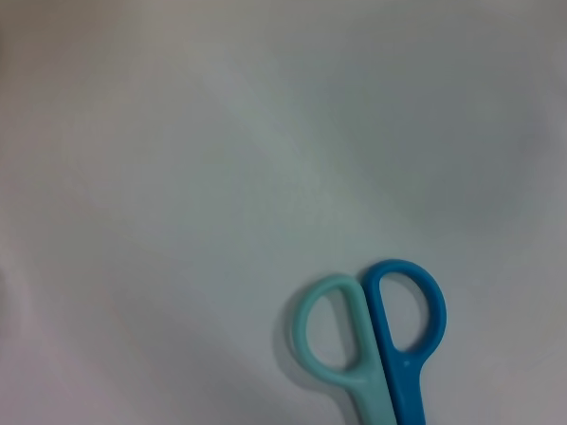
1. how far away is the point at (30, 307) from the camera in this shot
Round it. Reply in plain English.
Roughly 17 centimeters.
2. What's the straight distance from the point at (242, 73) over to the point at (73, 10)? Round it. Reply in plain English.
About 6 centimeters, straight-line.
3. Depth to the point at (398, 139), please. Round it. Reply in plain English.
20 centimeters, roughly.
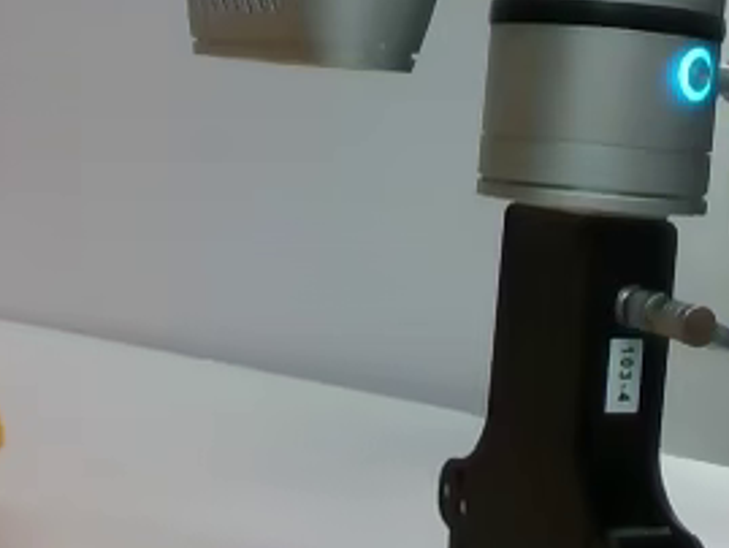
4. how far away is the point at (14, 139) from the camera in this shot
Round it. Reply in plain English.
Roughly 86 centimeters.
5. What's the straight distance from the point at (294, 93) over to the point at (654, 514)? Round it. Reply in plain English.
About 48 centimeters, straight-line.
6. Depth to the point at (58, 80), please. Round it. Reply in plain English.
85 centimeters, roughly.
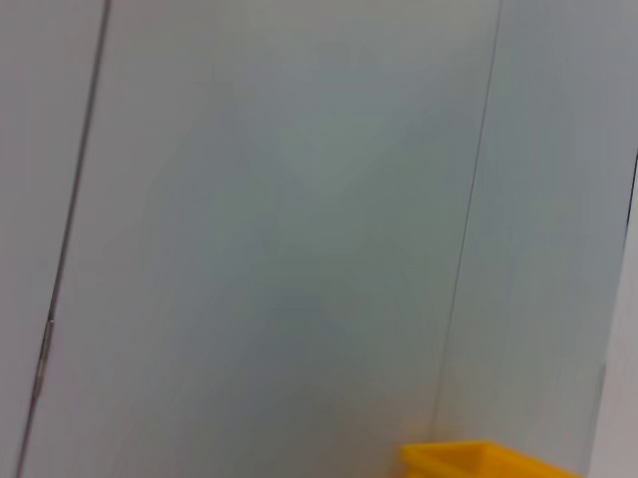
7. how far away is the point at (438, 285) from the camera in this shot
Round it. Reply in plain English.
Roughly 60 centimeters.
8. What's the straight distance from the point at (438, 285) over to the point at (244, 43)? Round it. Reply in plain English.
About 31 centimeters, straight-line.
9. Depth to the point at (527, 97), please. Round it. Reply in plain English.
68 centimeters, roughly.
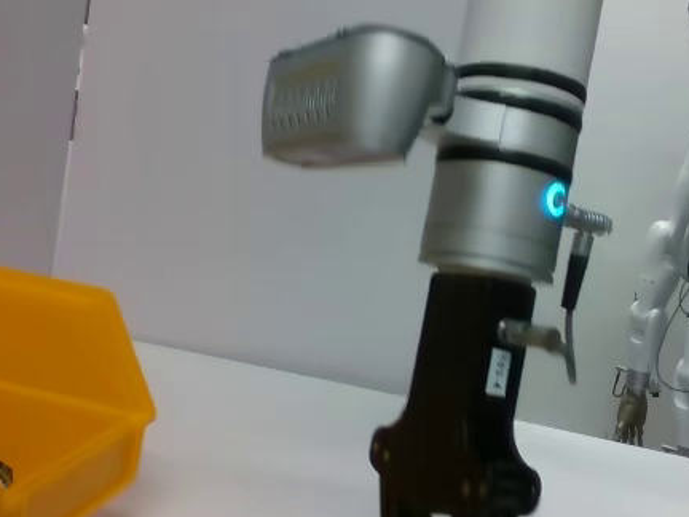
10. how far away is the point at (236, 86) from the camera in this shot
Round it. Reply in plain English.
Roughly 84 centimeters.
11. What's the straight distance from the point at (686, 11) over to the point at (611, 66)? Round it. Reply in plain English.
About 21 centimeters, straight-line.
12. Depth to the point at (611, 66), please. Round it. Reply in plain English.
233 centimeters, roughly.
